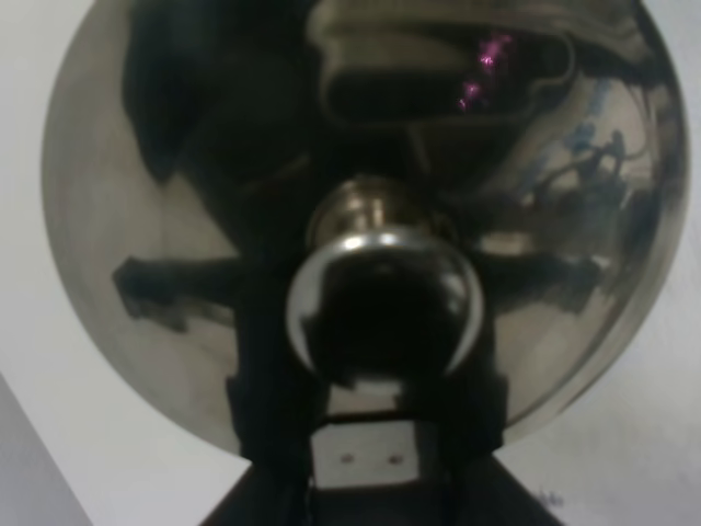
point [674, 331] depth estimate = 19.1 centimeters
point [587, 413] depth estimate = 21.7 centimeters
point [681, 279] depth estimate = 18.4 centimeters
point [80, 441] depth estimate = 35.2 centimeters
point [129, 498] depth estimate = 35.7 centimeters
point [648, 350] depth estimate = 19.7 centimeters
